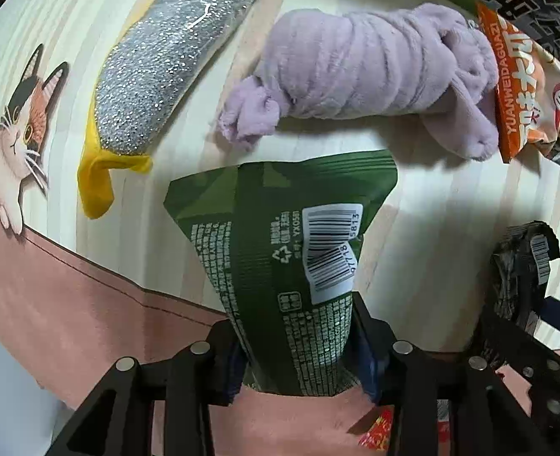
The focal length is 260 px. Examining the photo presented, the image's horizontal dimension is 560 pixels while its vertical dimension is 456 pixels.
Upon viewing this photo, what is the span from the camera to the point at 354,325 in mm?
90

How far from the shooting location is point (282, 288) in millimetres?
68

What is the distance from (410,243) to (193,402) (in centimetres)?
10.3

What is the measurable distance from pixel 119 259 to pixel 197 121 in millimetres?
78

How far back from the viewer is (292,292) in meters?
0.069

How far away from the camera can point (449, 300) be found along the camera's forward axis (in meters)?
0.109

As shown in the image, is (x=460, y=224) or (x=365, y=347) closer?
(x=365, y=347)

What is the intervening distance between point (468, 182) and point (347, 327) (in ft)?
0.284

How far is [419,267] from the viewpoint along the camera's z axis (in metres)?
0.106

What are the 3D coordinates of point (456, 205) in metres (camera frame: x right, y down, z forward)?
(0.081, -0.010, 0.099)

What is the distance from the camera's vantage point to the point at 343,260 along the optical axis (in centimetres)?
6.8

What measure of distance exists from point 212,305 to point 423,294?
0.102 m

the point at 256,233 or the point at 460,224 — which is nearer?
the point at 256,233

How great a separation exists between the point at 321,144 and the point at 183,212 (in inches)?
2.33

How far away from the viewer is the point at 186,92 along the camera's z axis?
9.6cm

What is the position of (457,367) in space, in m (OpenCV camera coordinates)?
(0.057, 0.046, 0.061)

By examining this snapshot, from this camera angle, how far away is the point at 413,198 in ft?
0.329

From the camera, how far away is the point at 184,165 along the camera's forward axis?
103mm

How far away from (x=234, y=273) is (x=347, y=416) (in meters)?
0.136

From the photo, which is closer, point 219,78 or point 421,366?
point 421,366

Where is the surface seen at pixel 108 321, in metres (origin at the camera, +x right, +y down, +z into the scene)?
(-0.105, 0.055, 0.124)
